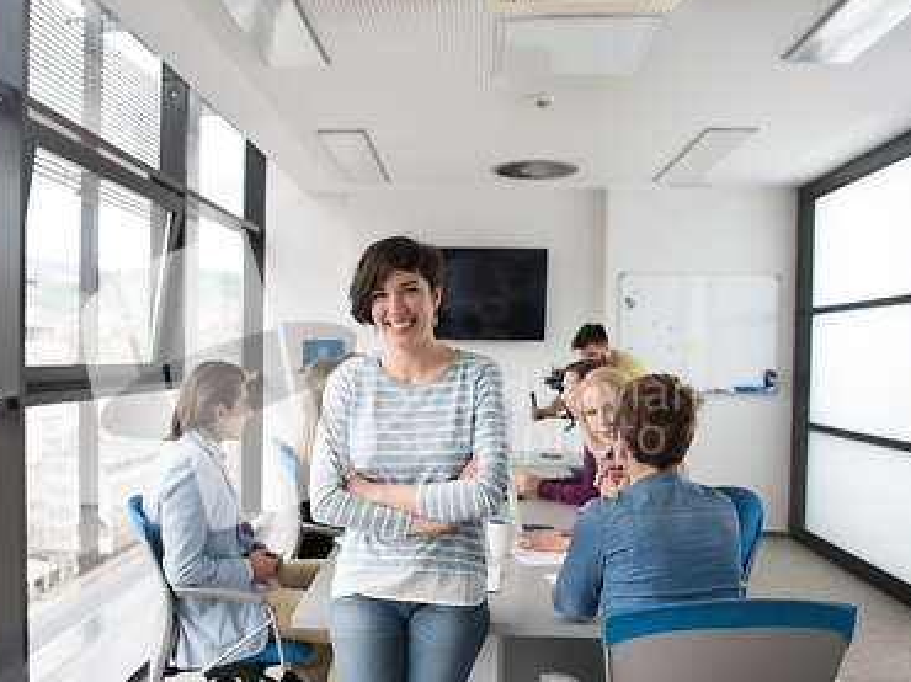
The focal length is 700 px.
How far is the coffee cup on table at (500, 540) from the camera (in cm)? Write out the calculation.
Endpoints: (502, 519), (502, 558)
Physical size ≈ 11.8 cm
Size in the image = 558 - 519 = 39 px
Distance = focal length × physical size / size in the image = 700 × 11.8 / 39 = 211.8 cm
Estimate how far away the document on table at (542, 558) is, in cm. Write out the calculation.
Endpoints: (512, 555), (564, 560)
Physical size ≈ 15.4 cm
Size in the image = √((564 - 512)² + (560 - 555)²) = 52 px
Distance = focal length × physical size / size in the image = 700 × 15.4 / 52 = 207.3 cm
